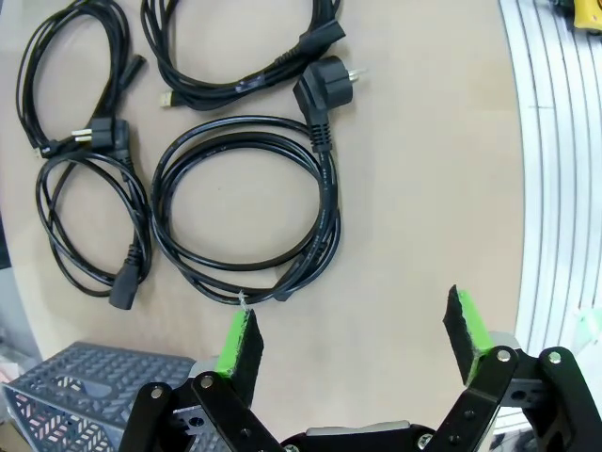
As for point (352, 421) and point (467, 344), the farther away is point (352, 421).
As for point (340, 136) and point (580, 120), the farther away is point (580, 120).
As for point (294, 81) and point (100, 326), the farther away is point (100, 326).
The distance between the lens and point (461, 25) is 8.7 inches.
